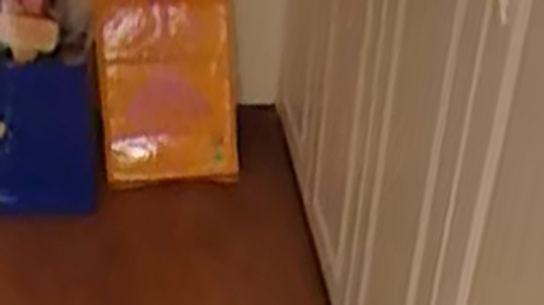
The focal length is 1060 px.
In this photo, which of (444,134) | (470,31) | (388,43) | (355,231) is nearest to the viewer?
(470,31)

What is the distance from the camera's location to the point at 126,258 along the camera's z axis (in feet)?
5.799

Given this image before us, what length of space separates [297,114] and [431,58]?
0.633m

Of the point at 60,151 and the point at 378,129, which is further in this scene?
the point at 60,151

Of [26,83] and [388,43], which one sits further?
[26,83]

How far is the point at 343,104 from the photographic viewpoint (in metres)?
1.491

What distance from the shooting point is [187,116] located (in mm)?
1831

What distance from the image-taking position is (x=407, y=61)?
1204mm

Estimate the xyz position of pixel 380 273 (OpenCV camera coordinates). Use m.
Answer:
(0.142, 0.159, 1.382)

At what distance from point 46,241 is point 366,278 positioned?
0.613 metres

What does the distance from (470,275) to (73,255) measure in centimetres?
84.5

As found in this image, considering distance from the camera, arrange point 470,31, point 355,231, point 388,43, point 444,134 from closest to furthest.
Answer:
point 470,31
point 444,134
point 388,43
point 355,231

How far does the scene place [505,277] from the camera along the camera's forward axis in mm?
1074

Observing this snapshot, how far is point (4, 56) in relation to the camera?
5.525 ft

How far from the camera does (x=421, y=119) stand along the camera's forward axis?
1.189 meters

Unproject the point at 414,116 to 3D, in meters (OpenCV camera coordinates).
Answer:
(0.164, -0.042, 1.218)

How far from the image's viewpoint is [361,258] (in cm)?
146.5

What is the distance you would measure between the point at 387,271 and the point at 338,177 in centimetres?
24.7

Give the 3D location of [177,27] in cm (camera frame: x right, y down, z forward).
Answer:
(-15.6, -20.6, 180.1)

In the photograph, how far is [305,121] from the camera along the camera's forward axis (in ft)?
5.539

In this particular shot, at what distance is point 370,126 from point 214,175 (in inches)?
19.80

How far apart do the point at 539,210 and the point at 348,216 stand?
22.49 inches

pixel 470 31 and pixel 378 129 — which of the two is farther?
pixel 378 129
